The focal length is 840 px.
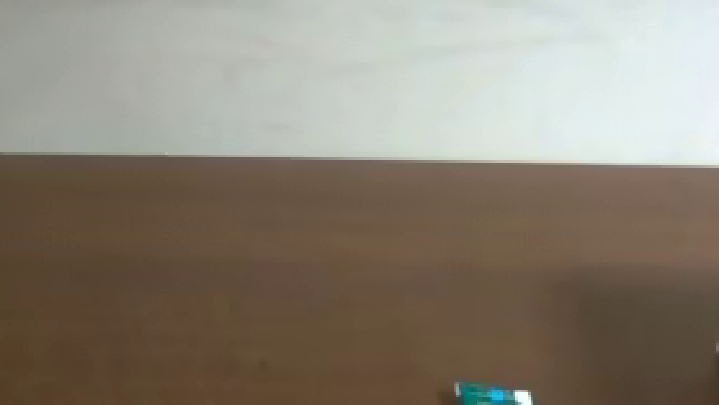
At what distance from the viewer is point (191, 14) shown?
58.8cm

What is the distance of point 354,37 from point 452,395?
298mm

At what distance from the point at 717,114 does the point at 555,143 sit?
112 mm

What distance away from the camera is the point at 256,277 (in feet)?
1.556

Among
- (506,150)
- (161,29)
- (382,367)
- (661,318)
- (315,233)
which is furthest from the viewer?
(506,150)

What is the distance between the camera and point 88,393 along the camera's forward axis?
1.221 feet

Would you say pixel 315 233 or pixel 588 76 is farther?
pixel 588 76

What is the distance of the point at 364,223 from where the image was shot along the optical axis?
541 millimetres

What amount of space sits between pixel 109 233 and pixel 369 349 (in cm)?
19.6

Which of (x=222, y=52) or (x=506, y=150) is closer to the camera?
(x=222, y=52)

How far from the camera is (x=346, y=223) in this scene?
0.540m

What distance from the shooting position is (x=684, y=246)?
0.529 m

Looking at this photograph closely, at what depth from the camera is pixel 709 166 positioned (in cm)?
64.3

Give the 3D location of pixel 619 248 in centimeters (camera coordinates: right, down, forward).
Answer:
(15.3, 2.9, 52.2)

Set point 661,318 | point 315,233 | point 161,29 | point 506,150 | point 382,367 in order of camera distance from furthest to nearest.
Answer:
point 506,150
point 161,29
point 315,233
point 661,318
point 382,367

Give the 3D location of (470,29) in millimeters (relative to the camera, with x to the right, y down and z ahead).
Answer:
(74, -118, 600)

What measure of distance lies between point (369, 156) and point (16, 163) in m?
0.265

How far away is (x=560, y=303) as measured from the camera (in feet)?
1.522

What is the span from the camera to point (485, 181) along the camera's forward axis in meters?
0.601

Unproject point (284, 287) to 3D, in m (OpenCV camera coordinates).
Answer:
(-0.043, 0.048, 0.464)

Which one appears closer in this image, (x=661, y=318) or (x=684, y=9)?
(x=661, y=318)

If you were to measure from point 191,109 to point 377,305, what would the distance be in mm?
248

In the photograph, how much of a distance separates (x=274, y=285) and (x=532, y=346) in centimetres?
14.2
